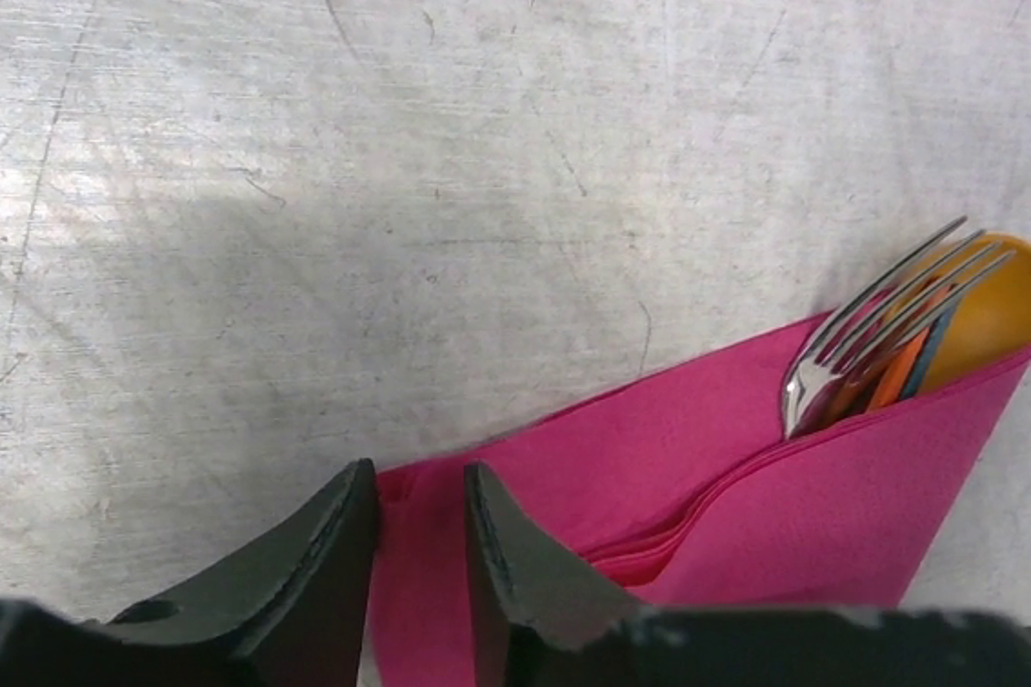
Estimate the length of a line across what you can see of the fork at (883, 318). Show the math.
Actual span: about 6.7 cm
Opposite edges: (782, 407), (983, 231)
Apparent span = sqrt((983 - 782)^2 + (407 - 231)^2) = 267 px
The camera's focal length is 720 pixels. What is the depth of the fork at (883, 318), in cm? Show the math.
Distance = focal length * actual span / apparent span = 720 * 6.7 / 267 = 18.1 cm
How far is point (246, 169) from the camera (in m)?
0.14
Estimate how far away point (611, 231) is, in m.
0.16
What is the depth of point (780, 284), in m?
0.18
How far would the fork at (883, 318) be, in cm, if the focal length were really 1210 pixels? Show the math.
Distance = focal length * actual span / apparent span = 1210 * 6.7 / 267 = 30.4 cm
